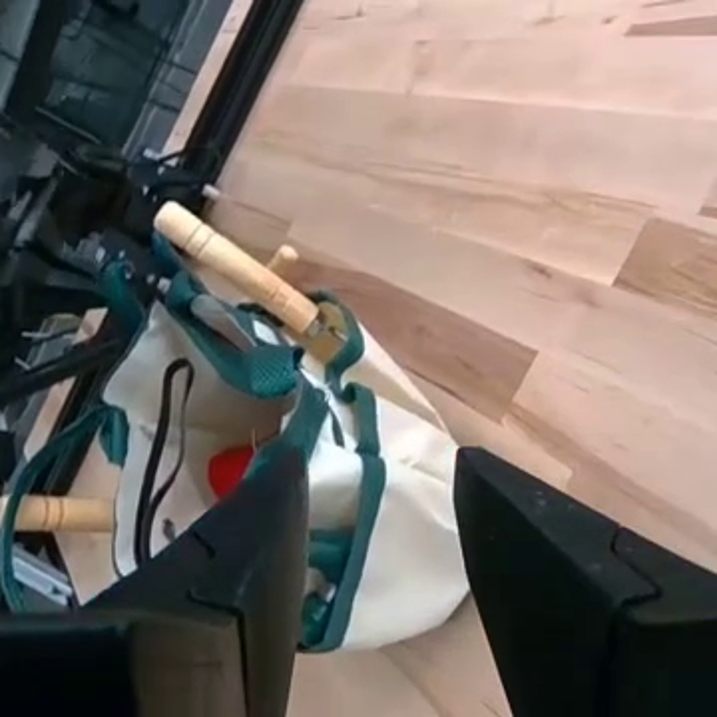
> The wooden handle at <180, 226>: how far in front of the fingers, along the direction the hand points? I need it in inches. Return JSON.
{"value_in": 8.8}
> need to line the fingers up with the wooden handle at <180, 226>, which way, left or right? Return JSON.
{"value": "left"}
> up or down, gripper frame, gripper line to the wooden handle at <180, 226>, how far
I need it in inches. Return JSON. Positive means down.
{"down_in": -0.2}
